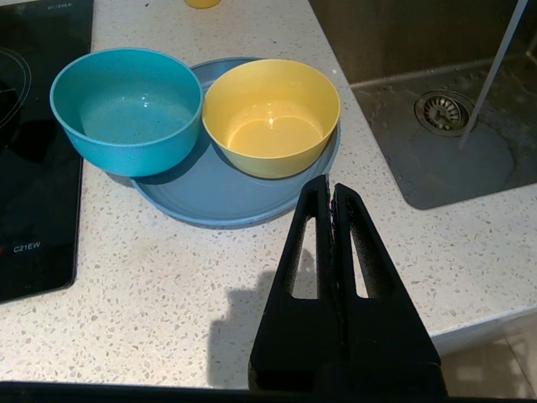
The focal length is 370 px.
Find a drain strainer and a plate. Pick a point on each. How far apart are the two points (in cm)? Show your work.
Drain strainer: at (443, 107), depth ≈ 66.4 cm
Plate: at (205, 193), depth ≈ 32.3 cm
Offset across the image ≈ 39.2 cm
Depth offset = 66.4 − 32.3 = 34.1 cm
Straight-line distance = √(offset across the image² + depth offset²) = √(39.2² + 34.1²) = 52.0 cm
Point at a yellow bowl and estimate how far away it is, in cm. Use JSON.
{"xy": [272, 102], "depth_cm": 36.5}
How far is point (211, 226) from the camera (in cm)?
30.8
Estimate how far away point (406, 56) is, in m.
0.646
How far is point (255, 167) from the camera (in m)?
0.304
